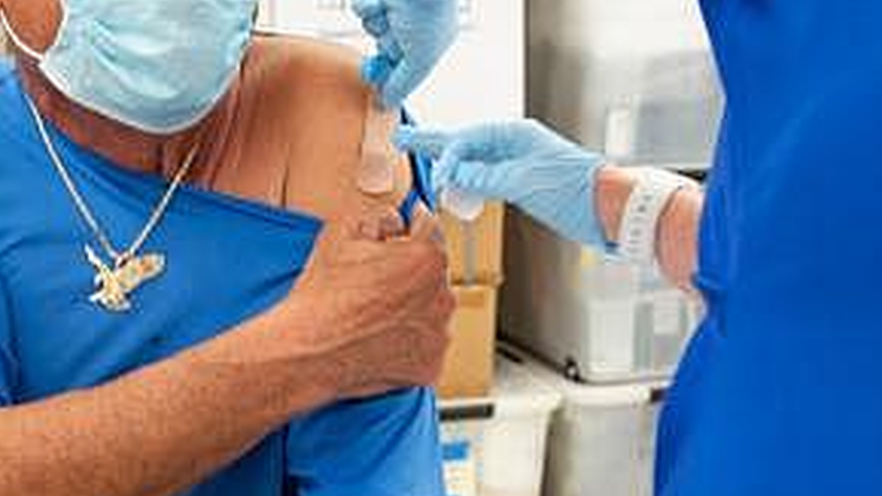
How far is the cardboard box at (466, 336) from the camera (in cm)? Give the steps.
Opposite edges: (483, 283), (461, 400)
Actual span ≈ 20.9 cm
Span in pixels = √((483 − 461)² + (400 − 283)²) = 119 px
Focal length ≈ 1760 px
Depth = focal length × actual span / span in pixels = 1760 × 20.9 / 119 = 309.1 cm
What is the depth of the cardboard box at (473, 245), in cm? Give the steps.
Opposite edges: (491, 204), (491, 286)
Actual span ≈ 14.4 cm
Span in pixels = 286 − 204 = 82 px
Depth = focal length × actual span / span in pixels = 1760 × 14.4 / 82 = 309.1 cm
